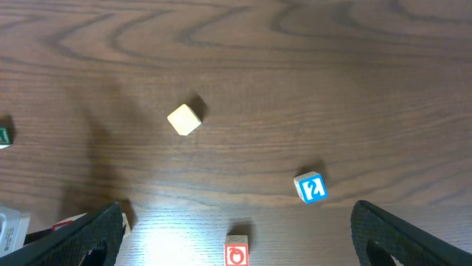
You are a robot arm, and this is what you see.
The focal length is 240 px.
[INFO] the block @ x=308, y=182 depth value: 0.298 meters.
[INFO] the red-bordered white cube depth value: 0.298 meters.
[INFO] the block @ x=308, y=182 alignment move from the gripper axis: 0.092 meters right / 0.109 meters down.
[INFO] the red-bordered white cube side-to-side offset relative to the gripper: 0.003 meters right.
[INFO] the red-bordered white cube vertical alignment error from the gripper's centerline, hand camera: 0.185 meters down.
